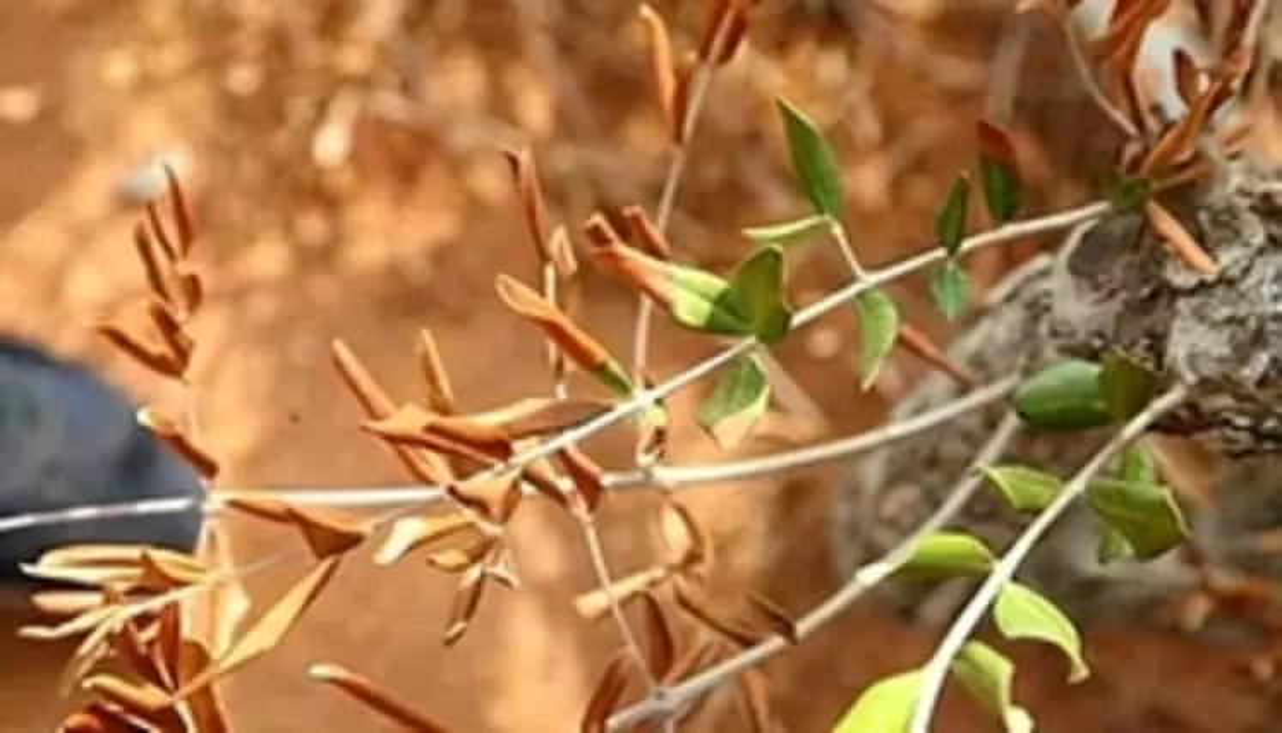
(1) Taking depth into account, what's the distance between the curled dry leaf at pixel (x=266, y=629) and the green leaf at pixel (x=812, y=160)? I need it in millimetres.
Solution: 174 mm.
